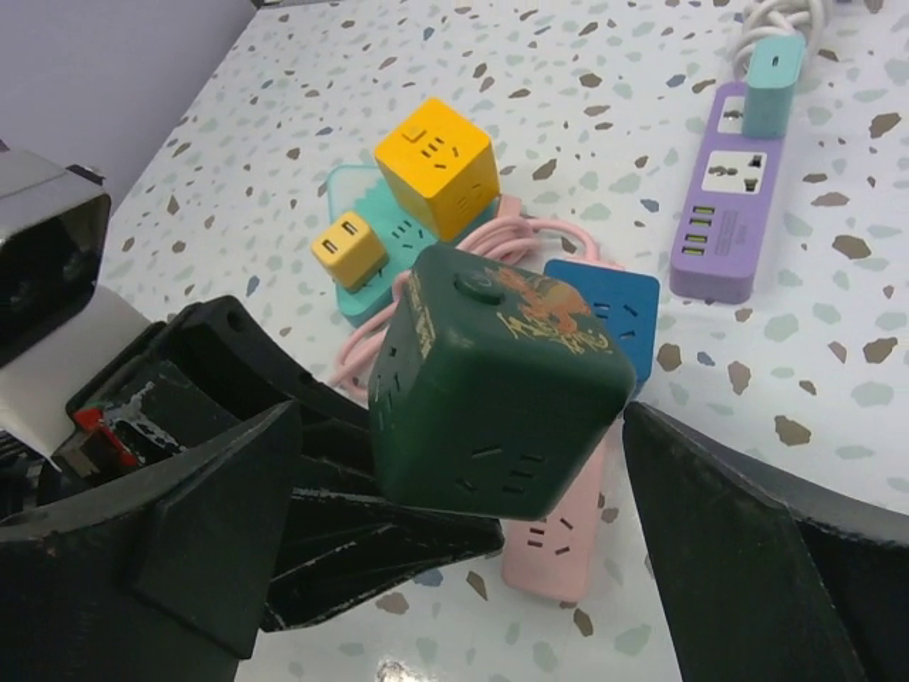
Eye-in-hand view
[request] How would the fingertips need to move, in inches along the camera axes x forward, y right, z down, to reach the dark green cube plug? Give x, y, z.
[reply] -1.1, 0.4, -0.4
